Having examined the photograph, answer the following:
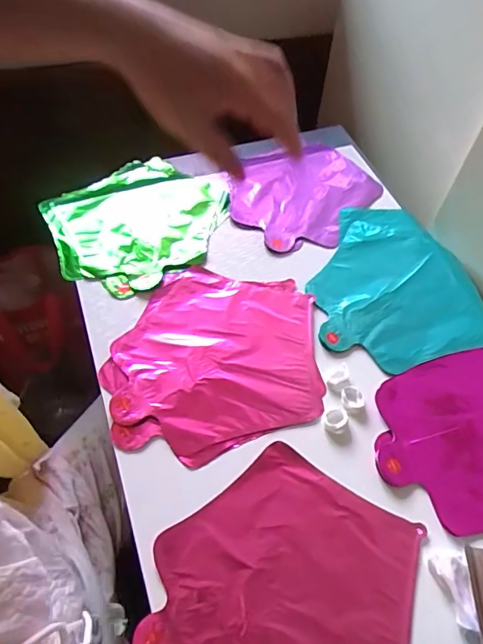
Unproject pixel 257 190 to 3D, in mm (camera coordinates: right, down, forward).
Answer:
(25, -201, 703)

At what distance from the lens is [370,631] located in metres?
0.400

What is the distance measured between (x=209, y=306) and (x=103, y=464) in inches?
11.68

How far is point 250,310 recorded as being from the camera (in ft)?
1.925

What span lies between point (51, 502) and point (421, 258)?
0.603 m

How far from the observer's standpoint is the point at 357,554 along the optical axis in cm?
43.5

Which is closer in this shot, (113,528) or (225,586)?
(225,586)

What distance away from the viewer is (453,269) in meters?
0.643

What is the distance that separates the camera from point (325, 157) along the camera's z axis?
77.8 centimetres

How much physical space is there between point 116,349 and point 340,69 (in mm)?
964

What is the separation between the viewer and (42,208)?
0.678 meters

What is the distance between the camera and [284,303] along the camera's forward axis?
0.596 meters

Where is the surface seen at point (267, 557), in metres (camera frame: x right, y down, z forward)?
(0.024, 0.221, 0.432)

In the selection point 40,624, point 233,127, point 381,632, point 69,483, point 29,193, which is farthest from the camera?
point 29,193

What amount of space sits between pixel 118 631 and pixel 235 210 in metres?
0.569

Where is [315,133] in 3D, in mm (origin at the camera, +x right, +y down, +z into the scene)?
(135, -345, 843)

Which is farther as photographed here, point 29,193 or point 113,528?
point 29,193

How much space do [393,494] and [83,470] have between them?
0.423 m

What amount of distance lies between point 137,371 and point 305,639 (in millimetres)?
309

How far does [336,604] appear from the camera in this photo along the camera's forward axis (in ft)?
1.351

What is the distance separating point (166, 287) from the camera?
598 millimetres

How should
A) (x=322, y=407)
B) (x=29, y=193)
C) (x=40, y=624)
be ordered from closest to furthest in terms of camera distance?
1. (x=40, y=624)
2. (x=322, y=407)
3. (x=29, y=193)

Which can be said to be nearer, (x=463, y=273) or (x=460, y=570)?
(x=460, y=570)
